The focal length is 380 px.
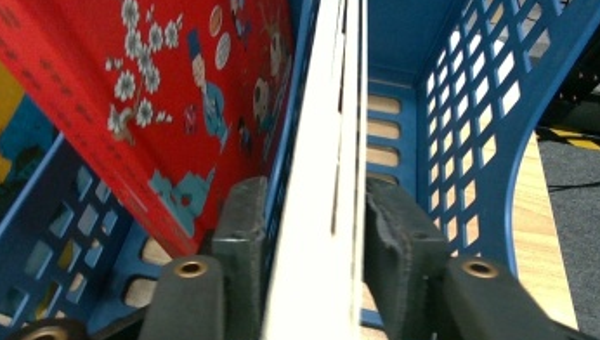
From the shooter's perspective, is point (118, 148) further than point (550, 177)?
No

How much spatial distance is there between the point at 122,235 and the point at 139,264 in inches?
0.72

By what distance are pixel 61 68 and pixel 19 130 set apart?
0.109 m

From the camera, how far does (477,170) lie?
16.3cm

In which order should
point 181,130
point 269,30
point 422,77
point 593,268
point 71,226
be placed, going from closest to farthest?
point 181,130 < point 71,226 < point 269,30 < point 422,77 < point 593,268

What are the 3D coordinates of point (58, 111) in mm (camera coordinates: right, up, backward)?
(-63, 15, -95)

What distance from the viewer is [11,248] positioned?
11.8cm

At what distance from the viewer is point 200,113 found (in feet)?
0.428

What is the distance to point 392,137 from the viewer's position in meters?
0.266

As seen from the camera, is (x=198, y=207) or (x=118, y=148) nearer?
(x=118, y=148)

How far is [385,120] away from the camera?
10.72 inches

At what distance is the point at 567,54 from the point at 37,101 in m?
0.152

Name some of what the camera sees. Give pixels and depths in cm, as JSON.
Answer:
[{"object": "red book", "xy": [177, 89], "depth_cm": 11.4}]

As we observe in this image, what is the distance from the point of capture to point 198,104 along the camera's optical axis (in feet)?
0.423

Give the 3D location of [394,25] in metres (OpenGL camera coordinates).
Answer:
(0.063, 0.097, -0.259)

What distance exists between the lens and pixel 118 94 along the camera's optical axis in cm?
8.8

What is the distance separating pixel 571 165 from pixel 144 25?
1.243 m

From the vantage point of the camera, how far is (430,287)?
72 millimetres
